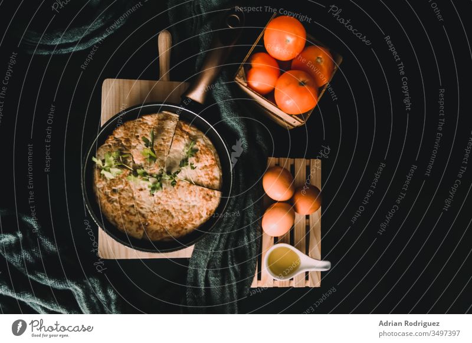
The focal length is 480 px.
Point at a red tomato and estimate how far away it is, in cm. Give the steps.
Location: (284, 38)
Opposite edges: (279, 59), (289, 16)
Size in pixels = √((289 - 279)² + (59 - 16)²) = 44 px
Physical size ≈ 7.3 cm
Distance from the camera = focal length × physical size / size in pixels = 480 × 7.3 / 44 = 79.6 cm
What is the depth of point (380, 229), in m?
0.931
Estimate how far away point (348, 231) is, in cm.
92.0
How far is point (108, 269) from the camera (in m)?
0.859
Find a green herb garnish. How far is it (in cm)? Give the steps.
Location: (140, 173)
Opposite edges: (98, 166), (193, 165)
Size in pixels = √((193 - 98)² + (166 - 165)²) = 95 px
Physical size ≈ 14.9 cm
Distance from the camera = focal length × physical size / size in pixels = 480 × 14.9 / 95 = 75.3 cm
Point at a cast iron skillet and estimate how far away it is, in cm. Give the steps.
Location: (188, 115)
Opposite edges: (124, 244), (239, 13)
Size in pixels = √((239 - 124)² + (244 - 13)²) = 258 px
Physical size ≈ 41.7 cm
Distance from the camera = focal length × physical size / size in pixels = 480 × 41.7 / 258 = 77.6 cm
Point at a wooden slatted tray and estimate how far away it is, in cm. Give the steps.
Location: (299, 230)
Opposite edges: (287, 286), (304, 158)
Size in pixels = √((304 - 287)² + (286 - 158)²) = 129 px
Physical size ≈ 23.1 cm
Distance from the camera = focal length × physical size / size in pixels = 480 × 23.1 / 129 = 86.0 cm
